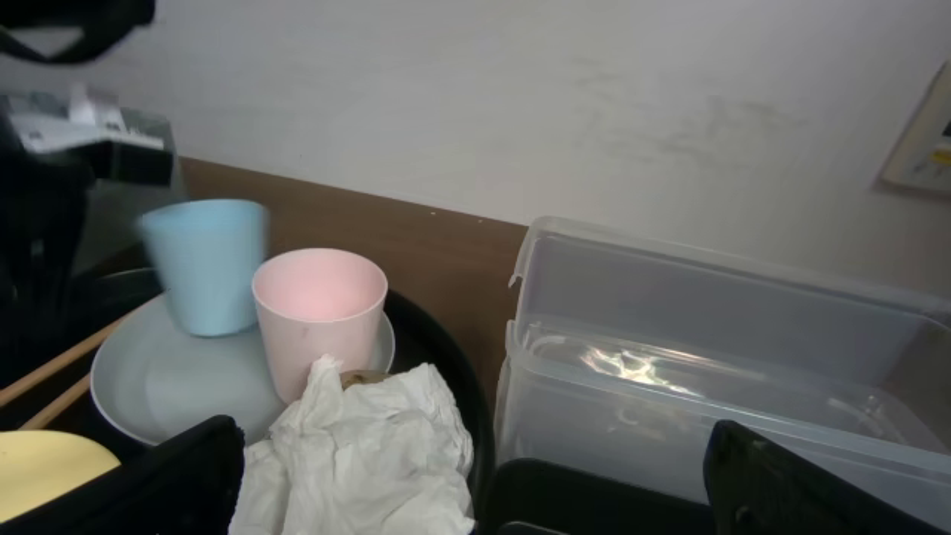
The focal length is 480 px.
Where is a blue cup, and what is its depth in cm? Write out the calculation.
Location: (202, 235)
Edges: (202, 201), (202, 335)
Span in pixels = 335 - 201 = 134 px
Real span ≈ 9.7 cm
Distance = focal length × real span / span in pixels = 480 × 9.7 / 134 = 34.7 cm
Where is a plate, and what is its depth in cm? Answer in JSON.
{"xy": [173, 378], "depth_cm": 31.6}
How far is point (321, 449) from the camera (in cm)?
22.4
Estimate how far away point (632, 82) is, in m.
0.530
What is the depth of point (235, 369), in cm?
33.1
